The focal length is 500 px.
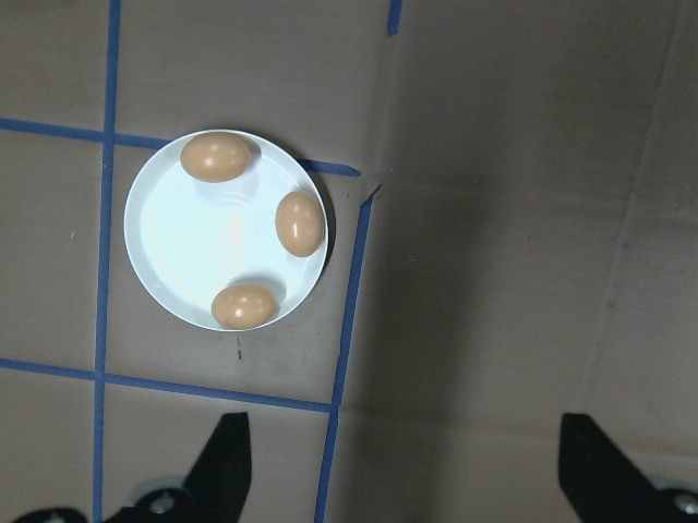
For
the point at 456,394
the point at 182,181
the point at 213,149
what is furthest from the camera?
the point at 456,394

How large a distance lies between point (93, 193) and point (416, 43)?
0.320 m

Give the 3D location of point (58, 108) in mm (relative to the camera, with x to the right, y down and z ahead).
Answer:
(-264, -138, 451)

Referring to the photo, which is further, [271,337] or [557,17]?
[271,337]

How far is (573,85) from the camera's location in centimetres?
43.2

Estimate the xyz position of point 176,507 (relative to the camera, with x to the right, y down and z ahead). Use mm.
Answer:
(-35, 49, 100)

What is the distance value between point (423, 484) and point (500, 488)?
0.257 feet

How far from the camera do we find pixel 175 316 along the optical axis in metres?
0.490

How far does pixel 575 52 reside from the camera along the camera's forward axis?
0.426m

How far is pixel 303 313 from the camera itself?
484 mm

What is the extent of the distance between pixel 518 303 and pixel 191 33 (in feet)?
1.246

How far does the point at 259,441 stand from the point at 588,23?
0.492m

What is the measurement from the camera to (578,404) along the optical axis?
1.625ft

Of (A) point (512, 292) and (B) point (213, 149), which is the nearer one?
(B) point (213, 149)

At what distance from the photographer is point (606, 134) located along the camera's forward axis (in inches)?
17.29

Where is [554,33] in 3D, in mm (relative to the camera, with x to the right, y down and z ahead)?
(169, -192, 423)

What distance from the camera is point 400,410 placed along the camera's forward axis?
50.3cm

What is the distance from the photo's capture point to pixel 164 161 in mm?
444

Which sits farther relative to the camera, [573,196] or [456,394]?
[456,394]

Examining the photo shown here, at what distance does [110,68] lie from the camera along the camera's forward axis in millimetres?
442

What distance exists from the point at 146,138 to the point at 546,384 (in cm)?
44.1

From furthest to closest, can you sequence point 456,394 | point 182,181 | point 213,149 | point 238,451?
1. point 456,394
2. point 182,181
3. point 213,149
4. point 238,451

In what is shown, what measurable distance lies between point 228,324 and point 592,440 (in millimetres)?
372
